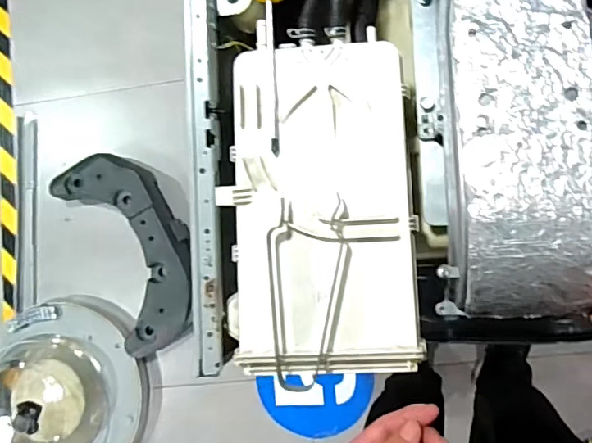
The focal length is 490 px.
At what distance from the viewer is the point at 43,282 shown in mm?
1253

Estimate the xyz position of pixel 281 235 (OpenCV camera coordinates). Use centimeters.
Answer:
(-1.0, 1.1, 45.0)

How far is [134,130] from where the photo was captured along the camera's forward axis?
128.3 cm

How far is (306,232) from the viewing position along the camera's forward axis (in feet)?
1.466

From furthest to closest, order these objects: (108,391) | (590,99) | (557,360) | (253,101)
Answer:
(108,391)
(557,360)
(253,101)
(590,99)

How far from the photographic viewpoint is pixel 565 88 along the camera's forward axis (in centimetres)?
37.7

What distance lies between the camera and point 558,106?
37.6 centimetres

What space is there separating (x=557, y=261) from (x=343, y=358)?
0.199m

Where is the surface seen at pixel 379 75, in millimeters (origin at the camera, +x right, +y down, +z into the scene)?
(77, -134, 429)

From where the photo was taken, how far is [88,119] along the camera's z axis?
4.178 ft

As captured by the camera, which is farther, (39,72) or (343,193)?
(39,72)

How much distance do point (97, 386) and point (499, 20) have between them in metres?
1.175

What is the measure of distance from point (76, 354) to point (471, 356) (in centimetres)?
91.1

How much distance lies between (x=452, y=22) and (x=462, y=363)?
91.1cm

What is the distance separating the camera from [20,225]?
125.9cm

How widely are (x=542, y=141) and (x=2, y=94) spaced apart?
126.1 centimetres

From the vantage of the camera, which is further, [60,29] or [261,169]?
[60,29]

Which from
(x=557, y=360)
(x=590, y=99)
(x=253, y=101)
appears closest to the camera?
(x=590, y=99)

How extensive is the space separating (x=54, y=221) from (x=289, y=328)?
3.220 feet

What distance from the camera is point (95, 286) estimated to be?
1.253 meters

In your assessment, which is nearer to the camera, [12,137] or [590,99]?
[590,99]

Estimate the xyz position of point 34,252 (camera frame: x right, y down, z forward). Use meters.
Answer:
(-0.606, 0.065, 1.257)

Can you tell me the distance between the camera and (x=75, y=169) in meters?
1.195
